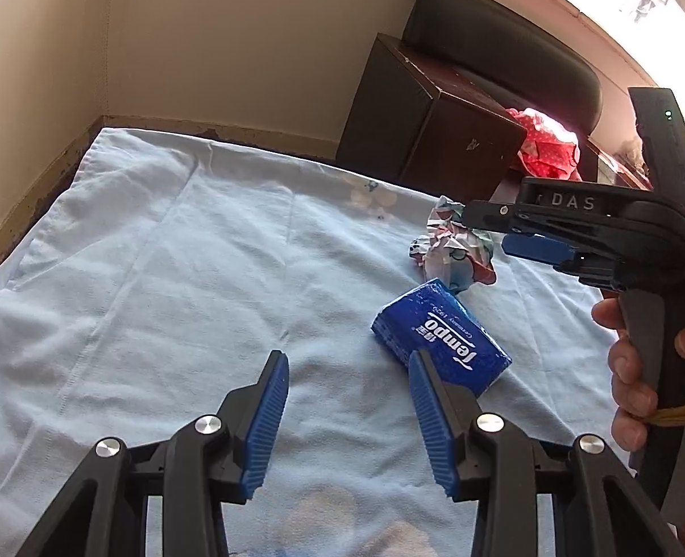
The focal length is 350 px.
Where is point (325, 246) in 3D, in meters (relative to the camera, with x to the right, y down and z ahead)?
(-0.012, -0.023, 0.248)

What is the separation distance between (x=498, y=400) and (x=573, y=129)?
119.1 cm

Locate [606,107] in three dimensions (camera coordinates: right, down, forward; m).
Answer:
(1.225, -0.787, 1.137)

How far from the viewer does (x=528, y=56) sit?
83.6 centimetres

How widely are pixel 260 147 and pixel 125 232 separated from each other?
1.147 metres

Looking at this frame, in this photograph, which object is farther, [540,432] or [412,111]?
[412,111]

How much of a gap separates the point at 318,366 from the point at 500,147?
0.515m

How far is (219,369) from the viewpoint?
0.551 ft

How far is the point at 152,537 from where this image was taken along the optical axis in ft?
0.330

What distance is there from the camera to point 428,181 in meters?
0.570

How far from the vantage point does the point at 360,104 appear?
38.93 inches

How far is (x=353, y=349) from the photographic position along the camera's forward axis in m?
0.199

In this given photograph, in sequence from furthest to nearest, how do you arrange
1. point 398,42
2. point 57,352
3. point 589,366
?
point 398,42 > point 589,366 > point 57,352

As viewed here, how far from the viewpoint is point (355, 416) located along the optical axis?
17.2 cm

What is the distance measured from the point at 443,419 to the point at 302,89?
123.7cm

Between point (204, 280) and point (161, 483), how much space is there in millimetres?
150

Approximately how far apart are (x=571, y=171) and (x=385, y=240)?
945 mm

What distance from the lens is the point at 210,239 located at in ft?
0.733

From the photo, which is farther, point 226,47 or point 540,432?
point 226,47

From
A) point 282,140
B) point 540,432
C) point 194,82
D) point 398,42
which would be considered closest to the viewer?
point 540,432

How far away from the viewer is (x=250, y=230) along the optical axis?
0.239 m

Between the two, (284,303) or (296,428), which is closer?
(296,428)

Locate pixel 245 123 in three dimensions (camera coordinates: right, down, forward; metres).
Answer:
(-0.365, -0.574, 1.183)
